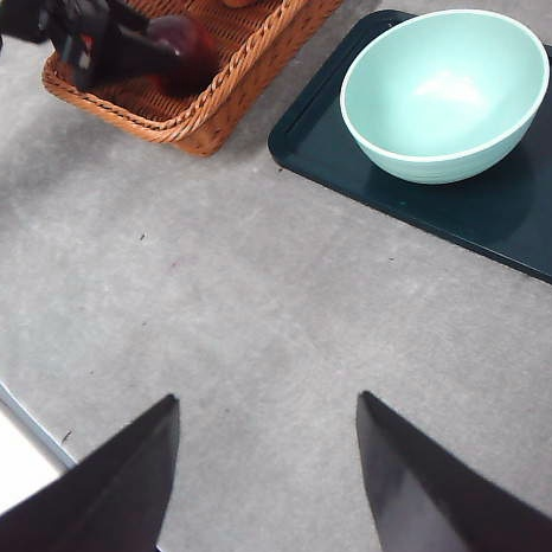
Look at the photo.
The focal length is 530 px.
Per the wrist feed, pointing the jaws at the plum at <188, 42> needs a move up.
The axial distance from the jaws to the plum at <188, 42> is 15 inches.
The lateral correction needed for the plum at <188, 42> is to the left.
